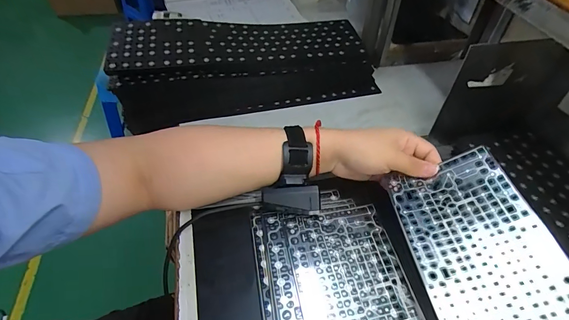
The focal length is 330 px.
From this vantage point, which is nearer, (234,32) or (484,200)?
(484,200)

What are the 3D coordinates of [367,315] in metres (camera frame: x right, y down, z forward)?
(0.084, 0.156, 0.328)

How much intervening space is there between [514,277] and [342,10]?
28.71 inches

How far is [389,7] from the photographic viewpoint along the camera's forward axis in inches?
23.20

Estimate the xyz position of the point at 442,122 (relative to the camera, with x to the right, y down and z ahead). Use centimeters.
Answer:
(22.5, -5.3, 46.0)

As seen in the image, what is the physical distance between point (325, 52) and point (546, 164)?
0.368 metres

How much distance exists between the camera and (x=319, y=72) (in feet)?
1.852

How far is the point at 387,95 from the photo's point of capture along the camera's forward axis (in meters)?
0.591

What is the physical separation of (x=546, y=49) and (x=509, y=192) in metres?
0.212

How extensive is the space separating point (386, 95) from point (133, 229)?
1.927 ft

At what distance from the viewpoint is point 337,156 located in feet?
1.256

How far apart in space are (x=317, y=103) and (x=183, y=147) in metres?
0.271

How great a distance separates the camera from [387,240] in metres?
0.384

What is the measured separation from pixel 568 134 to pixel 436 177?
32.2 cm

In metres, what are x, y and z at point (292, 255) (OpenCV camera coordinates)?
(0.009, 0.109, 0.370)

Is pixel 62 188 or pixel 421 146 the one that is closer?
pixel 62 188

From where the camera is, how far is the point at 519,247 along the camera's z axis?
304 millimetres

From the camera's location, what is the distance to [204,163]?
0.370 metres

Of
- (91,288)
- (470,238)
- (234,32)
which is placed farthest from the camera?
(91,288)

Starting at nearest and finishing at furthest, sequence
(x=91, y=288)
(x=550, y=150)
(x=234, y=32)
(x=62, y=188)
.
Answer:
(x=62, y=188) → (x=550, y=150) → (x=234, y=32) → (x=91, y=288)

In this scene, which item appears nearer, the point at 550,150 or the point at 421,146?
the point at 421,146

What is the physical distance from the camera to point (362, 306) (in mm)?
334

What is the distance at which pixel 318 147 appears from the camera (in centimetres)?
38.4
